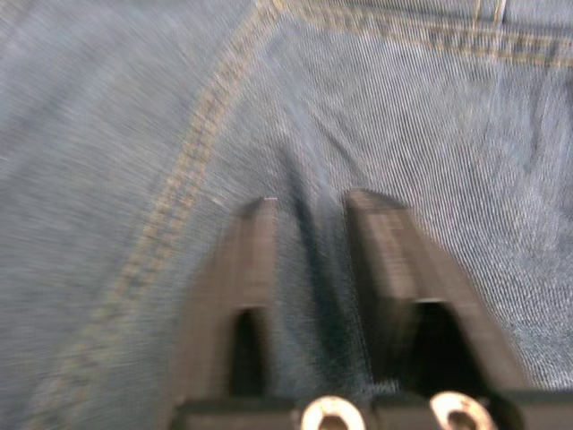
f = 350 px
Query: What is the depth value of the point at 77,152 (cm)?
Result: About 13.2 centimeters.
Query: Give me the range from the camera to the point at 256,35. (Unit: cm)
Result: About 15.8 centimeters.
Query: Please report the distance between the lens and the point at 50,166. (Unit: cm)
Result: About 12.9 centimeters.
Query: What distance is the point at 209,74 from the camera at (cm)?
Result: About 14.9 centimeters.
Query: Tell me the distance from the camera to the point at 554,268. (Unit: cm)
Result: About 9.7 centimeters.
